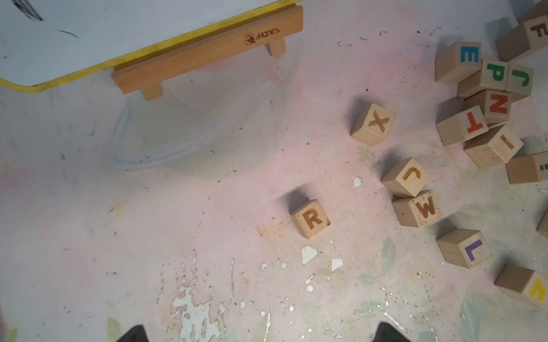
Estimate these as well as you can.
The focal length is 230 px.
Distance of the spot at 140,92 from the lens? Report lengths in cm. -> 27.4 cm
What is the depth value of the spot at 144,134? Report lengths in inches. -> 10.6 in
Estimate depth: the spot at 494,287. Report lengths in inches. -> 11.1 in
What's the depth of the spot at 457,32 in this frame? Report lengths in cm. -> 31.7 cm
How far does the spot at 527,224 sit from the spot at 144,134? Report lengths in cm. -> 47.1 cm
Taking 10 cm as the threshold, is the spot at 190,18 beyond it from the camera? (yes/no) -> yes
